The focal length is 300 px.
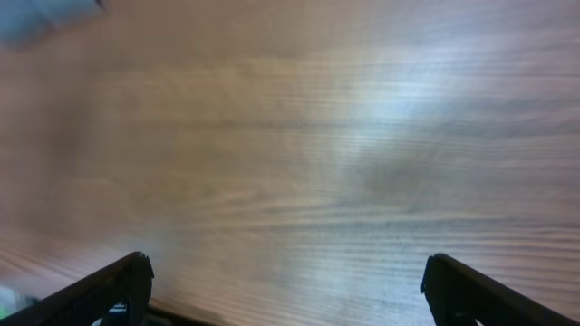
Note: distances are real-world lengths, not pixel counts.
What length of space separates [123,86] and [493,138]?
0.48 meters

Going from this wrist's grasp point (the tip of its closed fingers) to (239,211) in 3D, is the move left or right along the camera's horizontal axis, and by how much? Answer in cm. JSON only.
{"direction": "left", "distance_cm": 6.3}

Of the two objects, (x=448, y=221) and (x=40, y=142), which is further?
(x=40, y=142)

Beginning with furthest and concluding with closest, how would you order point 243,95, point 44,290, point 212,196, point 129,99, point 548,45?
point 44,290 → point 129,99 → point 212,196 → point 243,95 → point 548,45

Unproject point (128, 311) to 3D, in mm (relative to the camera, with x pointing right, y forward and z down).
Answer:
(-45, 83, 43)

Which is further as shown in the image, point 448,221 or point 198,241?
point 198,241

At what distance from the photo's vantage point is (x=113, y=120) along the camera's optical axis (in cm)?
46.3

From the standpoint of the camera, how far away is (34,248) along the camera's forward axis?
594 mm

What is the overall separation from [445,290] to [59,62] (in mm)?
636

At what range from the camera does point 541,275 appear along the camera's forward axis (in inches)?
10.71

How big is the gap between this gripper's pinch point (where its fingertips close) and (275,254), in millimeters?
295

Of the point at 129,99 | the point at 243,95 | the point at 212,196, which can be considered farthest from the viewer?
the point at 129,99

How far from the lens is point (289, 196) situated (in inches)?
14.23

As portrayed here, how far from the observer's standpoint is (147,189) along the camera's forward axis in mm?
452

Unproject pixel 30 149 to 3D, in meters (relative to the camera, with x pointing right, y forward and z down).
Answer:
(-0.494, 0.560, -0.023)

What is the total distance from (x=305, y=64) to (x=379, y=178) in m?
0.15

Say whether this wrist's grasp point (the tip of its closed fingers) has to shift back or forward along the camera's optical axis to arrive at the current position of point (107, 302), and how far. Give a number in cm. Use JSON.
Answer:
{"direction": "back", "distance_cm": 2.2}

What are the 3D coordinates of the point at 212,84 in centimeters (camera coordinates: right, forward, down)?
(-9.8, 38.5, -10.1)

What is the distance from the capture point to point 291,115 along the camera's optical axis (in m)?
0.35

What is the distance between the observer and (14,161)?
1.920 feet

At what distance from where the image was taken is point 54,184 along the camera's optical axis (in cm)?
54.3

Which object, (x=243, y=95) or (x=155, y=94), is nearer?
(x=243, y=95)

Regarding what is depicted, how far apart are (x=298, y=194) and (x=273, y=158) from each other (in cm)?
5.4

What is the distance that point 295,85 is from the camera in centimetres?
34.2

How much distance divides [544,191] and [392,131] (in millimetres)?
143

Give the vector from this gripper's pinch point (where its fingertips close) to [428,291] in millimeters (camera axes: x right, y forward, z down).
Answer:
(46, 0, 7)

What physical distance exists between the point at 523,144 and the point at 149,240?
49.8 cm
